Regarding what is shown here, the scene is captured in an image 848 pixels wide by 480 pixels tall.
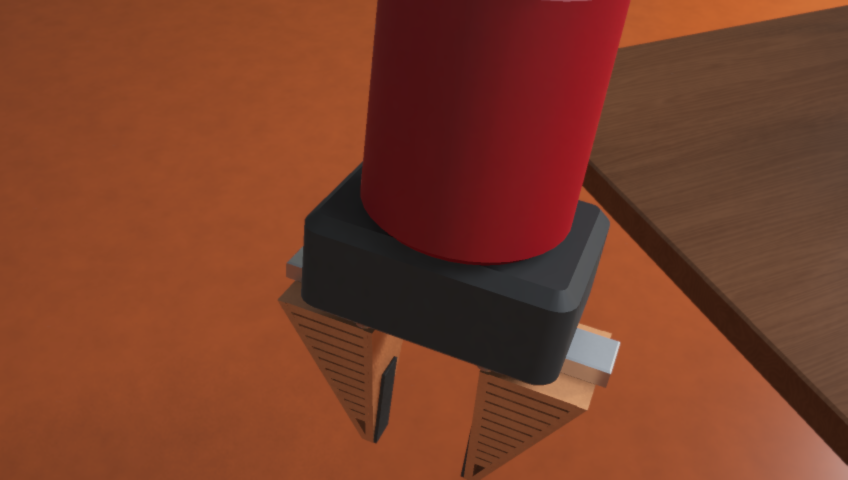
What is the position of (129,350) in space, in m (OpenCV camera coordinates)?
(-0.518, 0.194, 1.468)

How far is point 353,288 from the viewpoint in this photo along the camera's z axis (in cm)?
20.8

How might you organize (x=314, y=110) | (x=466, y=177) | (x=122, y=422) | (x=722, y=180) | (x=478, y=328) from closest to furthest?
1. (x=466, y=177)
2. (x=478, y=328)
3. (x=722, y=180)
4. (x=122, y=422)
5. (x=314, y=110)

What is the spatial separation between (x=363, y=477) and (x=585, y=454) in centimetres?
35.3

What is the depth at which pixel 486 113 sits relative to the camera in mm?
170

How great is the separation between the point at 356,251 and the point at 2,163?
6.342ft

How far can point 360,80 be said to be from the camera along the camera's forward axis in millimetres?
2219

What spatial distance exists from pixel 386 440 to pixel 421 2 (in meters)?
1.23

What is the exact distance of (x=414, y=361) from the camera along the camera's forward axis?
4.815 feet

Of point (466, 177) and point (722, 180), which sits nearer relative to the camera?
point (466, 177)

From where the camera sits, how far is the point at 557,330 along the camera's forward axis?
0.632 feet

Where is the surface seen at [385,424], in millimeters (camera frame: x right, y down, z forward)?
(-12, 59, 268)

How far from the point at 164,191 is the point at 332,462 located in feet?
2.65

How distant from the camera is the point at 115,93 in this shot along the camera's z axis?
2131 millimetres

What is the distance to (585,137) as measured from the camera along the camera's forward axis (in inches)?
7.26

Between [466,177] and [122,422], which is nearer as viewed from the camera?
[466,177]

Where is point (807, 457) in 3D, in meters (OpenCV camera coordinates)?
(0.614, 0.348, 1.336)

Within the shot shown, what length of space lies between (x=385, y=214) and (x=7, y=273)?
1624 mm

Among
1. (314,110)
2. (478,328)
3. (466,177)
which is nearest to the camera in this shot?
(466,177)

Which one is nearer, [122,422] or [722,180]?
[722,180]

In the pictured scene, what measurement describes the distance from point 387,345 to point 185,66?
7.086 feet

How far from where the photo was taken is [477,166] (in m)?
0.18

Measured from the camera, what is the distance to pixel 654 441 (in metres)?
1.35
